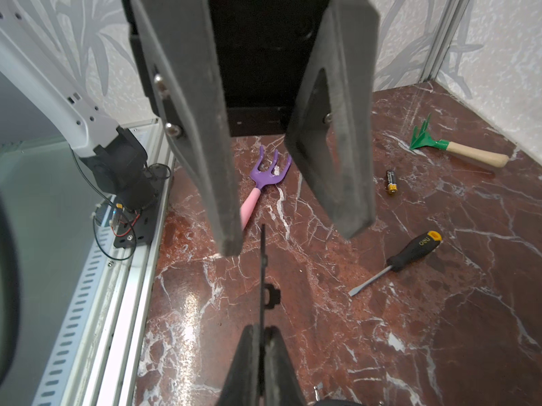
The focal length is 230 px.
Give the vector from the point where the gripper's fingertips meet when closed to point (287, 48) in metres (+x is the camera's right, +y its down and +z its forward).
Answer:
(0.011, -0.115, 0.007)

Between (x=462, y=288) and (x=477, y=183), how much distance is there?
0.665 ft

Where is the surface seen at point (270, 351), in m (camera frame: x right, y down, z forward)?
(0.000, 0.047, 0.077)

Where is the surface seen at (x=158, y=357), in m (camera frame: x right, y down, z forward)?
(-0.155, 0.198, 0.302)

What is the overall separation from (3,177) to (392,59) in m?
1.116

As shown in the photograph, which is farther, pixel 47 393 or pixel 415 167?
pixel 415 167

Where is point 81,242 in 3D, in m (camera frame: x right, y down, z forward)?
(-0.374, 0.073, 0.428)

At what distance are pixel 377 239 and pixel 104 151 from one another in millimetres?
450

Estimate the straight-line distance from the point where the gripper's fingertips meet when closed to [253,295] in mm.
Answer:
261

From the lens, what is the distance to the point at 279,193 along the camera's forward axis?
458 millimetres

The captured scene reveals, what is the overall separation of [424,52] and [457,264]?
58.4 cm

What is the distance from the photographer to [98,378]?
0.292 m

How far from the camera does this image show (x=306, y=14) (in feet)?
0.299

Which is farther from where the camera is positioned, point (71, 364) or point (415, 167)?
point (415, 167)

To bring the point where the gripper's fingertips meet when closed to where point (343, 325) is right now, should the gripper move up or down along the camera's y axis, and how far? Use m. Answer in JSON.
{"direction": "down", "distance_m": 0.102}

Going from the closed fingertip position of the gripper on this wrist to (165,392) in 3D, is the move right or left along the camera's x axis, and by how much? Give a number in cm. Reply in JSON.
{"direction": "left", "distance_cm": 12.9}

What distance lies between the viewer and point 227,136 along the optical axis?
0.228ft

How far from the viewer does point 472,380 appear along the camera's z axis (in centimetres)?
26.7

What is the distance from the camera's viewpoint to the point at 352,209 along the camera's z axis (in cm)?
8.4

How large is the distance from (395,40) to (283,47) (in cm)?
70.0

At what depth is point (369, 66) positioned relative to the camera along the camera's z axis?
0.086 metres

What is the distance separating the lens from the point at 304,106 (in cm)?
11.5

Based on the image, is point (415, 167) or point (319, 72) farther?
point (415, 167)

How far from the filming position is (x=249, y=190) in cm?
46.9

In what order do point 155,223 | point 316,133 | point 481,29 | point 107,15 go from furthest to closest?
point 481,29 > point 107,15 > point 155,223 > point 316,133

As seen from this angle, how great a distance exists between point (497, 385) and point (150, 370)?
411mm

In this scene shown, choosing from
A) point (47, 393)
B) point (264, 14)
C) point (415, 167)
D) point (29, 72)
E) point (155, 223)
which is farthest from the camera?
point (415, 167)
